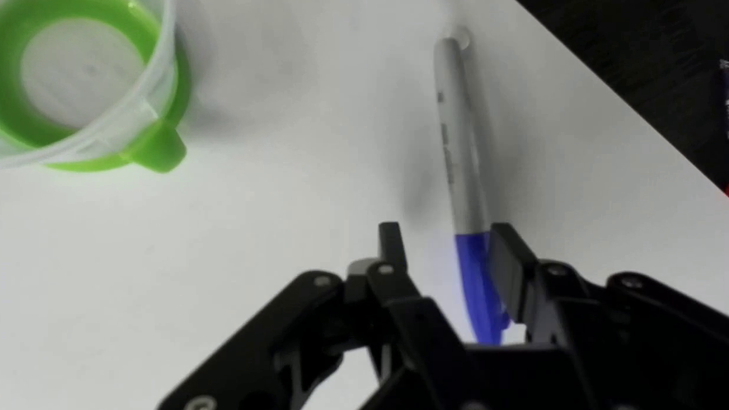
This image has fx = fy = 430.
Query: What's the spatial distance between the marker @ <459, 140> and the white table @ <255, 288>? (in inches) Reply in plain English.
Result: Estimated: 4.4 inches.
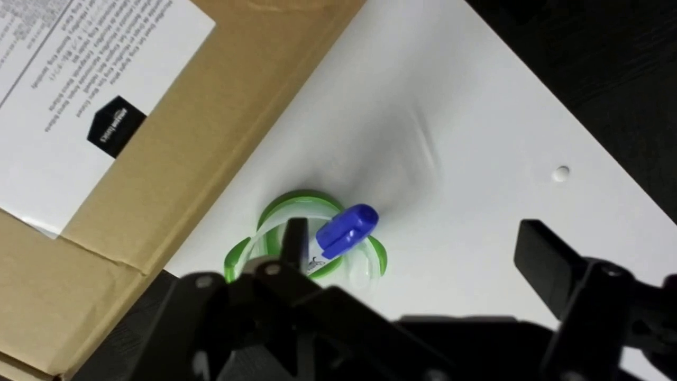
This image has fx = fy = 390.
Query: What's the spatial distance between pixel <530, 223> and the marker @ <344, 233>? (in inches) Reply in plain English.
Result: Estimated: 3.6 inches.
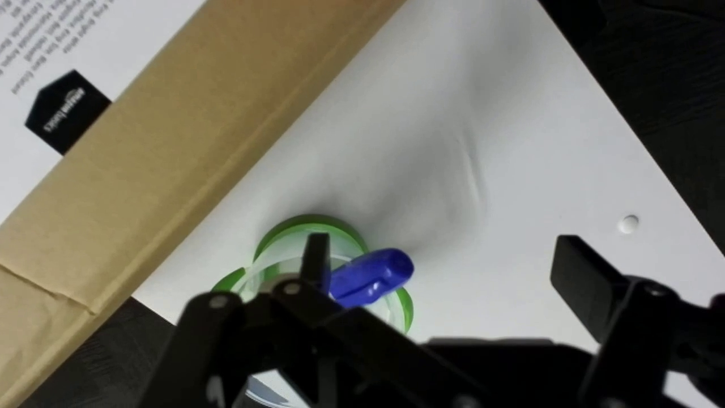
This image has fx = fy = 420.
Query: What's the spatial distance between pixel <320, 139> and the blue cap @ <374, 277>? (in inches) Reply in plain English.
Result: Estimated: 4.4 inches.
